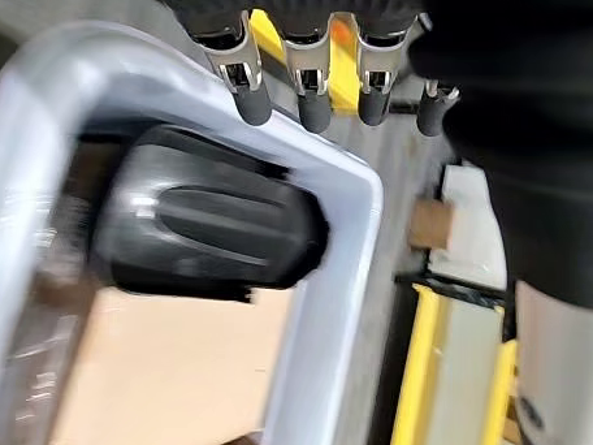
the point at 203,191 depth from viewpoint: 0.34 metres
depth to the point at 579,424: 0.07 metres
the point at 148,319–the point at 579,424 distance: 0.31 metres
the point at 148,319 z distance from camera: 0.33 metres
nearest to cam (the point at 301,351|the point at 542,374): The point at 542,374
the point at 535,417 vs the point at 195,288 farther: The point at 195,288
